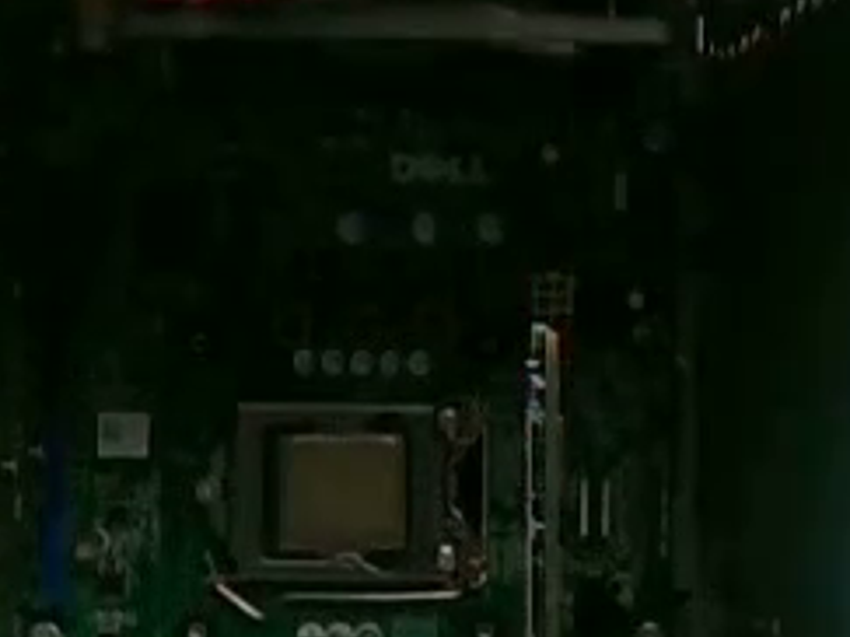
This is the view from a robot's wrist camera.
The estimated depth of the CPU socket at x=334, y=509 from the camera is 35.6 centimeters.
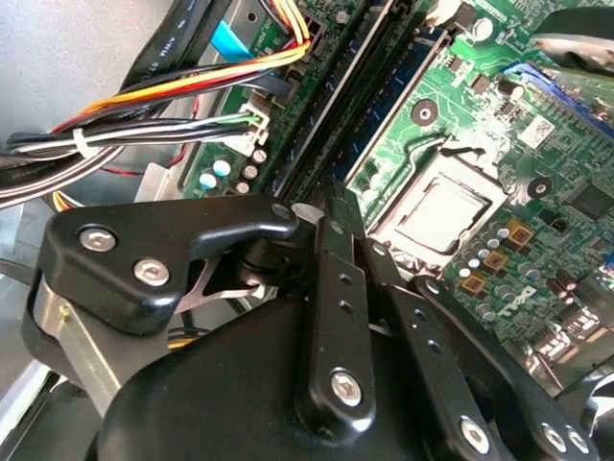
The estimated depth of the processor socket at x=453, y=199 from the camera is 18.8 centimeters.
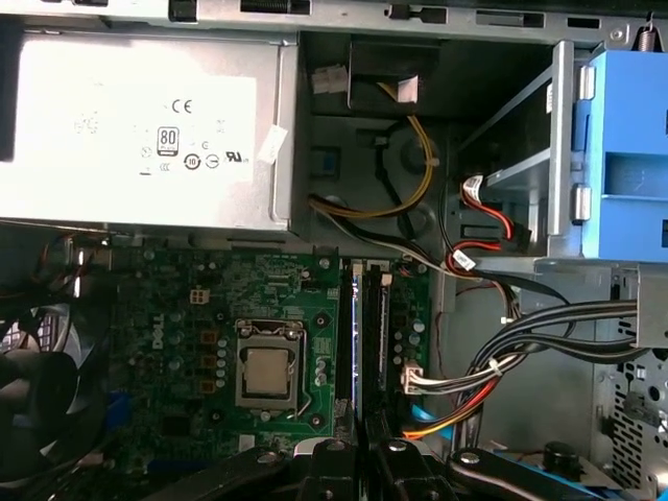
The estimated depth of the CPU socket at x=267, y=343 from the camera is 30.4 centimeters.
